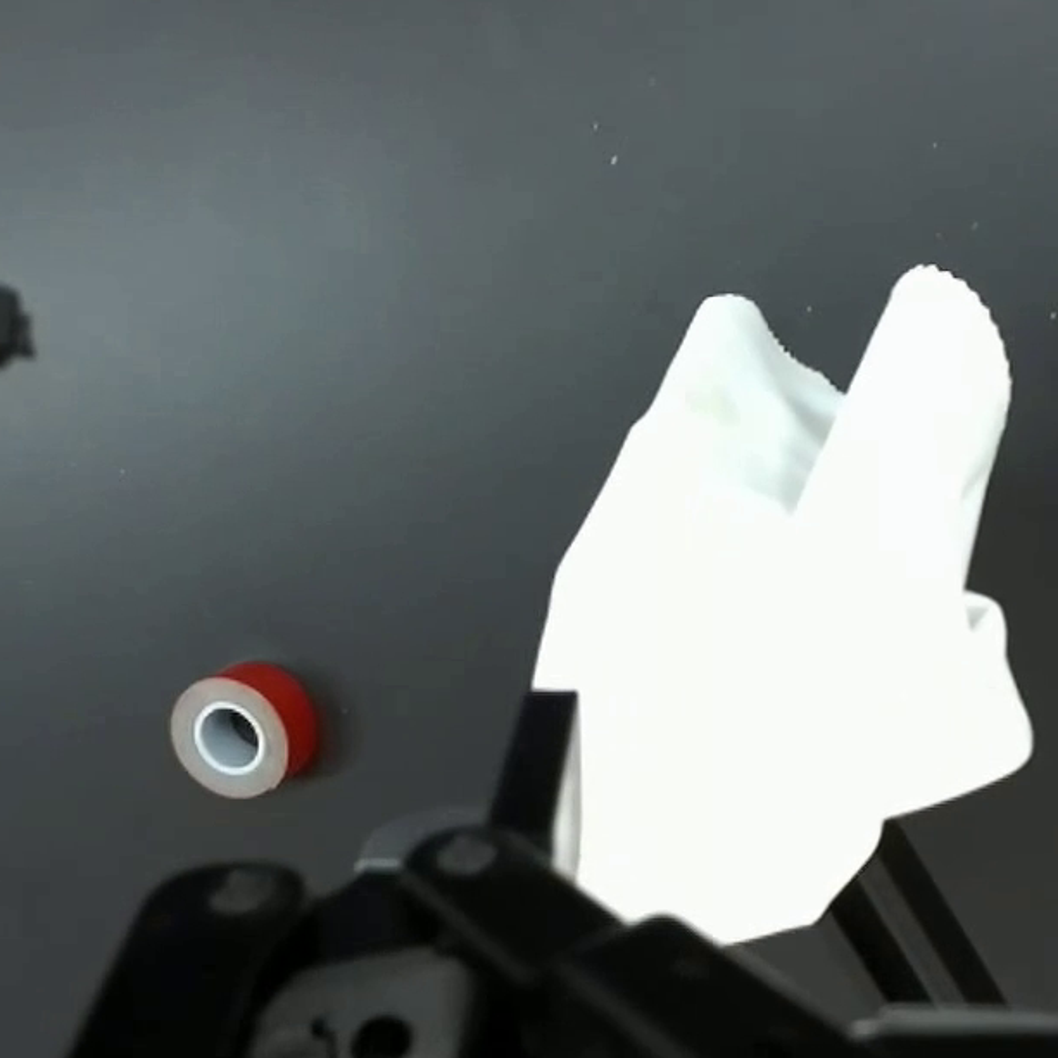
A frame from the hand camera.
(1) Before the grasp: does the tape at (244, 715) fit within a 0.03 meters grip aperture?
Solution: no
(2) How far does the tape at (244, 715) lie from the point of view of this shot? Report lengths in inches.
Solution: Roughly 20.9 inches from the viewpoint.
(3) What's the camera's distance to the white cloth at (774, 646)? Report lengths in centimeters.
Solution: Depth: 21.9 centimeters.
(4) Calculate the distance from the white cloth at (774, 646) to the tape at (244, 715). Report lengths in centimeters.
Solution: Approximately 37.4 centimeters.
